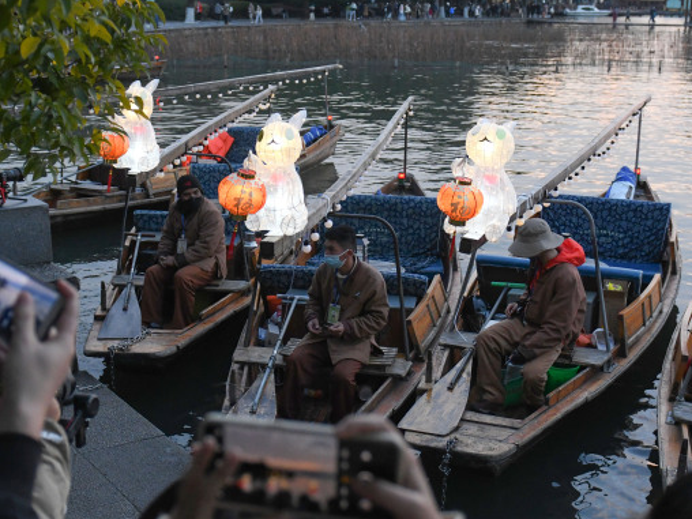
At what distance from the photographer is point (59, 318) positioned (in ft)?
5.43

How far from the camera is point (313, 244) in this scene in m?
10.6

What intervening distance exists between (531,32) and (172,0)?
64.3ft

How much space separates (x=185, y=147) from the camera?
1713 centimetres

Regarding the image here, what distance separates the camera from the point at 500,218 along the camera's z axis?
935cm

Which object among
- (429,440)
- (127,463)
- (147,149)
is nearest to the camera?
(127,463)

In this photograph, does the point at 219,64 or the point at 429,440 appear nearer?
the point at 429,440

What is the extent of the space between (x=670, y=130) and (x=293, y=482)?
27.0 metres

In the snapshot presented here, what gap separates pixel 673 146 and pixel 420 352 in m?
18.1

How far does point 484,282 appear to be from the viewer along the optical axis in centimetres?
1009

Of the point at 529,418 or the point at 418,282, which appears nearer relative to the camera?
the point at 529,418

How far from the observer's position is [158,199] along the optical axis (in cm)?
1553

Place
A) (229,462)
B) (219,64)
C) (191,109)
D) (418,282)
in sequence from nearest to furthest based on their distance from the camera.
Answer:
(229,462) → (418,282) → (191,109) → (219,64)

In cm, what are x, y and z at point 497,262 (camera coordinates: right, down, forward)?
(159, 3, 1002)

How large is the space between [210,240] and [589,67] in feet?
112

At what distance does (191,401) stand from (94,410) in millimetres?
6092

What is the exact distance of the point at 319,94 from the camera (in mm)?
33862

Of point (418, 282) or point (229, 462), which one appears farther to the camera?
point (418, 282)

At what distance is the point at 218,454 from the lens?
1.46 metres

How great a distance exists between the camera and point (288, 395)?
7.81 m

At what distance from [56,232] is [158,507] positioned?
46.9 ft

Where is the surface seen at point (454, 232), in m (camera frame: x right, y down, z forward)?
(1.05, -0.26, 9.28)

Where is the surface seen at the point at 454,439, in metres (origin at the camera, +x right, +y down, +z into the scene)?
(0.79, 1.31, 6.99)
